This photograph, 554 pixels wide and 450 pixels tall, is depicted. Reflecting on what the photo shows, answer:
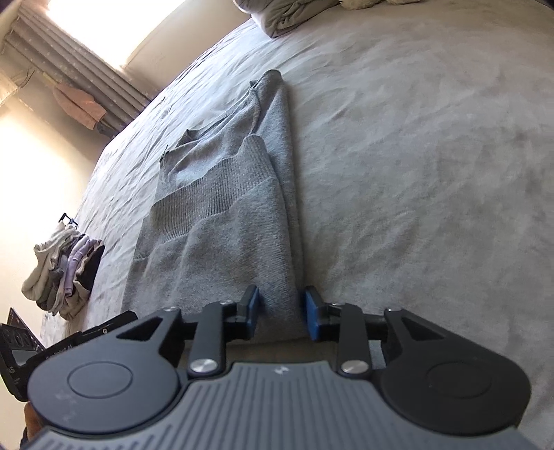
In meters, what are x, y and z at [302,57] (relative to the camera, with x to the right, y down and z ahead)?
(0.038, -0.285, 0.356)

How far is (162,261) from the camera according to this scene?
0.810 feet

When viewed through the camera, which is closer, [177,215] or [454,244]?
[454,244]

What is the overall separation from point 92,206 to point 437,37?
1204 millimetres

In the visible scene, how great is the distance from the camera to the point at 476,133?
5.32 inches

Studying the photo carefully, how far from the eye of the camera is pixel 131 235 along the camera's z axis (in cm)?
40.9

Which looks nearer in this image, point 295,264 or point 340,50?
point 295,264

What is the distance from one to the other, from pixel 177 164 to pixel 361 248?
32.2cm

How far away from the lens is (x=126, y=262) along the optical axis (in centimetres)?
37.1

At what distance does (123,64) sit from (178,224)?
2.66m

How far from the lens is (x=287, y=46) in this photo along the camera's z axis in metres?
0.43

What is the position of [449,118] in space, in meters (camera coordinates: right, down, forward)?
(0.133, -0.087, 0.155)

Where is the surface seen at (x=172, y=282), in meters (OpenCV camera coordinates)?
(-0.099, 0.049, 0.222)

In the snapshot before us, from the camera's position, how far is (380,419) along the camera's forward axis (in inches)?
1.49

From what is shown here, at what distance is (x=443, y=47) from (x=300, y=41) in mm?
312

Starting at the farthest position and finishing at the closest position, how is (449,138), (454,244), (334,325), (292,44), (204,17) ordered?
(204,17) → (292,44) → (449,138) → (454,244) → (334,325)

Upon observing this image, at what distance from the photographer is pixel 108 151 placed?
55.80 inches

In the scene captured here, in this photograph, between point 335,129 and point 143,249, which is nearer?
point 335,129

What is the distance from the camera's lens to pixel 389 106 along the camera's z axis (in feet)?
0.66

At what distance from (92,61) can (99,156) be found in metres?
1.03

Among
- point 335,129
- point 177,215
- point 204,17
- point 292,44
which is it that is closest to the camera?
point 335,129

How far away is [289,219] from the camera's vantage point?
0.632 feet

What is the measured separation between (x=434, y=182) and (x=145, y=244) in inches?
12.26
